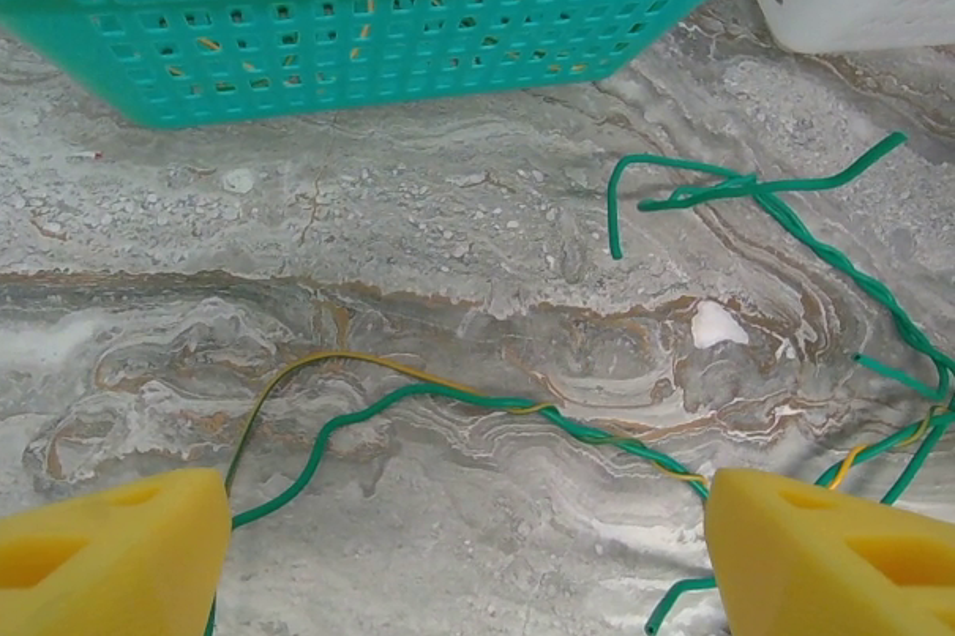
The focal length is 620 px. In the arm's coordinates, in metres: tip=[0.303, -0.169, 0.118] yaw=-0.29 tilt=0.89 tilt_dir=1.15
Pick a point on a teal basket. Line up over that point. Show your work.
Teal basket: at (419, 26)
Spot straight below the gripper: (413, 529)
Offset right in the image ≈ -0.009 m
Offset up in the image ≈ 0.131 m
Image right, in the arm's axes = (cos(yaw), sin(yaw)) = (cos(-0.29), sin(-0.29)) = (0.958, -0.286)
Image up, in the arm's axes = (-sin(yaw), cos(yaw)) = (0.286, 0.958)
Move = offset right × image right + offset up × image up = -0.009 × (0.958, -0.286) + 0.131 × (0.286, 0.958) = (0.029, 0.128) m
Goal = tip + move = (0.303, -0.169) + (0.029, 0.128) = (0.332, -0.041) m
Length of the move = √(0.029² + 0.128²) = 0.131 m
Lined up before the move (within 0.02 m)? 0.131 ≥ 0.02, so no
